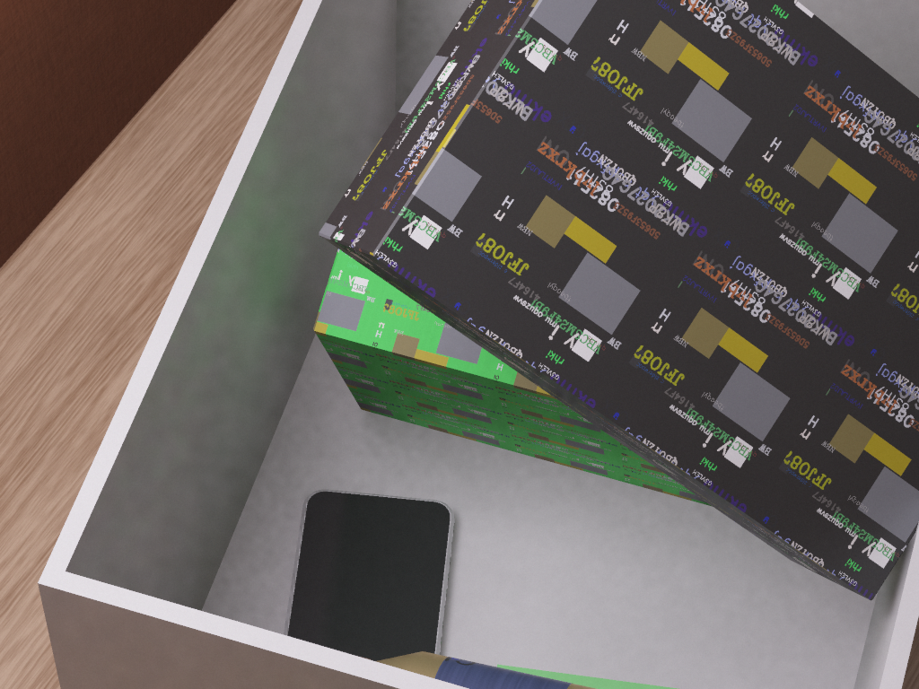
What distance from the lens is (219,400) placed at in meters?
1.091

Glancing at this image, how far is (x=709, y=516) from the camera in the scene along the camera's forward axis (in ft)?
3.936

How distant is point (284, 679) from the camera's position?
3.045 ft

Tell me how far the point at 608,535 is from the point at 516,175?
0.343 metres

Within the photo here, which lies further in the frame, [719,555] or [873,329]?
[719,555]

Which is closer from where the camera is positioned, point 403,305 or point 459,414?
point 403,305

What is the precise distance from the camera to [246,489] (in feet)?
3.904

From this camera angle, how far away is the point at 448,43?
0.932 metres

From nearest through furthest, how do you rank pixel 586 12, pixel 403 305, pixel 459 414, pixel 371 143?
pixel 586 12 → pixel 403 305 → pixel 459 414 → pixel 371 143

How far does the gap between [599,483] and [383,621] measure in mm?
125

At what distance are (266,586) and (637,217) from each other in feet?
1.128

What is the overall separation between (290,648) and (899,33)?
0.418m

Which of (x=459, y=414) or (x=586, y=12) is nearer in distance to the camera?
(x=586, y=12)

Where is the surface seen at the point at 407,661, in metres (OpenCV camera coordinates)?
(-0.021, 0.128, 1.061)

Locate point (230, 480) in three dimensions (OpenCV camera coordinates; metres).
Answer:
(-0.101, 0.060, 1.152)

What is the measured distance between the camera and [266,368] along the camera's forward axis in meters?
1.163

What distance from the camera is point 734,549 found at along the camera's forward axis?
3.906 ft

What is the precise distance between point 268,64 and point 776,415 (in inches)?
19.47

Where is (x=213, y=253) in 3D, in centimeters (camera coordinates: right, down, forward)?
(-9.5, -3.5, 101.5)

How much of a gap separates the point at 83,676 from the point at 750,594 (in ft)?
1.104

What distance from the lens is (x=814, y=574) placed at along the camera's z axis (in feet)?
3.885

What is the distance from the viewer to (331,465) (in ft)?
3.968

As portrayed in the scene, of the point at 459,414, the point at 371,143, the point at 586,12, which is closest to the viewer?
the point at 586,12
